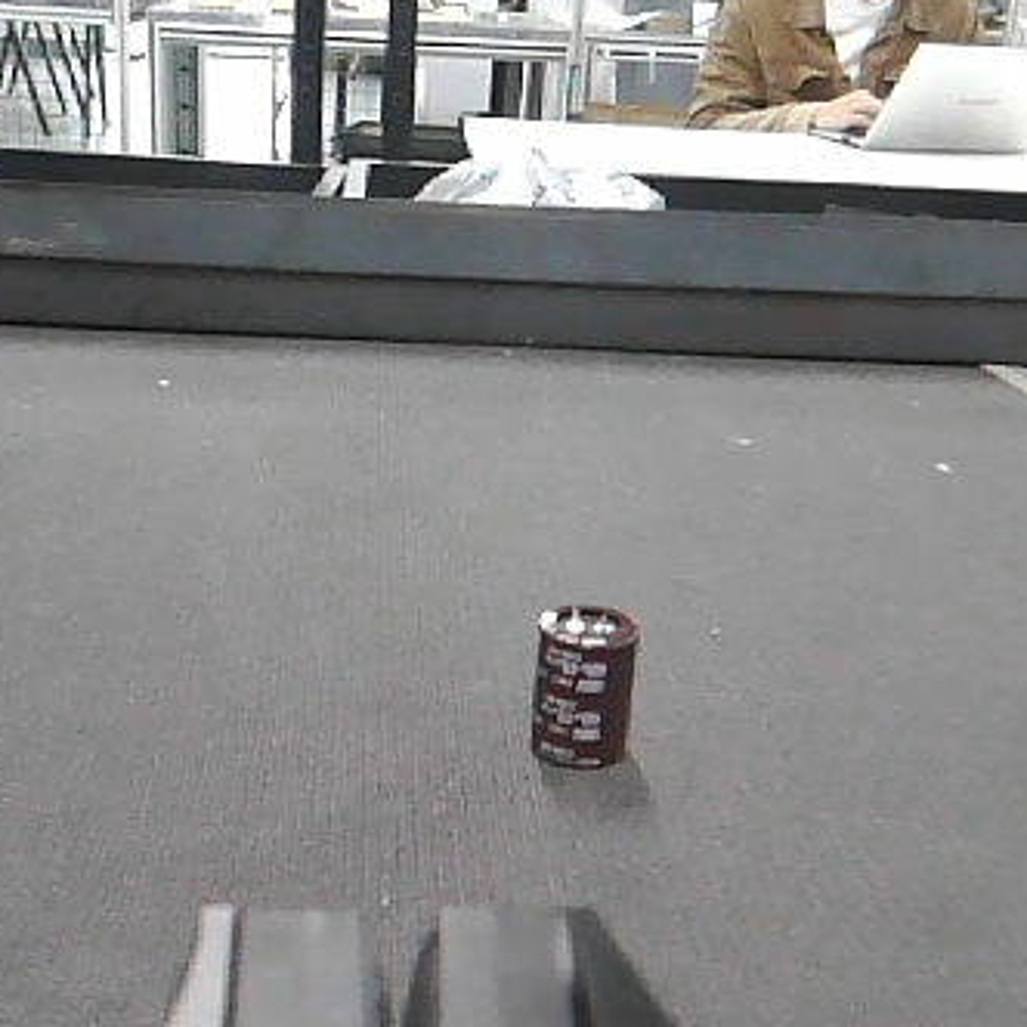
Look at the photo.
Find the depth of the capacitor. Answer in a sentence.
From the lens, the capacitor is about 44.9 cm away.
What's the minimum gripper opening that fits around the capacitor? Answer in a sentence.
The estimated width of the capacitor is 2.9 cm.
How big is the capacitor along its longest side? Answer in a sentence.
The real-world length of the capacitor comes to approximately 4.8 cm.
